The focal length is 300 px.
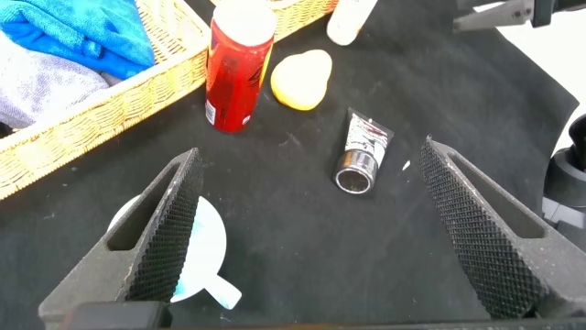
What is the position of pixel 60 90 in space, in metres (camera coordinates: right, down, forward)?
(-0.203, -0.066, 0.262)

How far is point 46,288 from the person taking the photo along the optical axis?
245 millimetres

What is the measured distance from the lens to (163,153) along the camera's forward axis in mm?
325

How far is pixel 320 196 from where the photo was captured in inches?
14.11

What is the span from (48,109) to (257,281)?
0.248 meters

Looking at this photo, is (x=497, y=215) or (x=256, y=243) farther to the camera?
(x=256, y=243)

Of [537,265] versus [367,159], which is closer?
[537,265]

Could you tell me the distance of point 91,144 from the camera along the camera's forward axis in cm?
29.8

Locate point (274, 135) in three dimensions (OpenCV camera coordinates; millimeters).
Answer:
(-17, -36, 377)

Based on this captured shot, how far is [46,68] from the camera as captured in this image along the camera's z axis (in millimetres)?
259

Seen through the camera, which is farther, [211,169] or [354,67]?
[354,67]

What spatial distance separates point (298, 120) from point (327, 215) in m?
0.133

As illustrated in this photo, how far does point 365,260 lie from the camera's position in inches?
13.33

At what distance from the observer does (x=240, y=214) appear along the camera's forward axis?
32.1 cm

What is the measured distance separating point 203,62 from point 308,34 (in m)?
0.211

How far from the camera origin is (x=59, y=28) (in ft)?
0.841

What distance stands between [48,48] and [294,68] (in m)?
0.248
